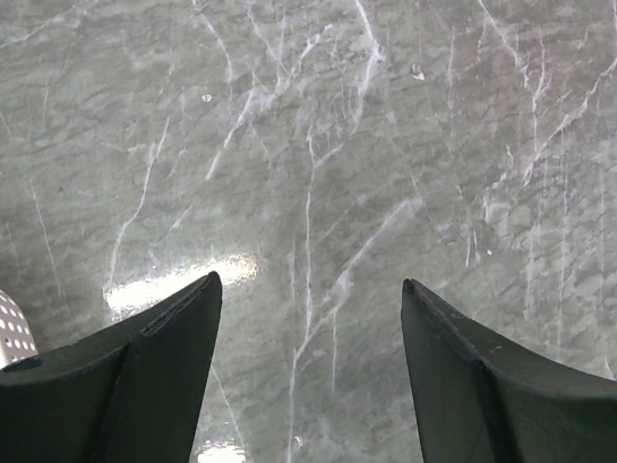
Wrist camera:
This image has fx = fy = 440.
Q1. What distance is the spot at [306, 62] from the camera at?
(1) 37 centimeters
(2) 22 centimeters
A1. 1

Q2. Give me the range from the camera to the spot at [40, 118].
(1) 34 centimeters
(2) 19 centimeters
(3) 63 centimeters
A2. 1

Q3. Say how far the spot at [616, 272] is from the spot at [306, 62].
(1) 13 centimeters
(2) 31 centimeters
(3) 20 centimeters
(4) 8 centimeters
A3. 2

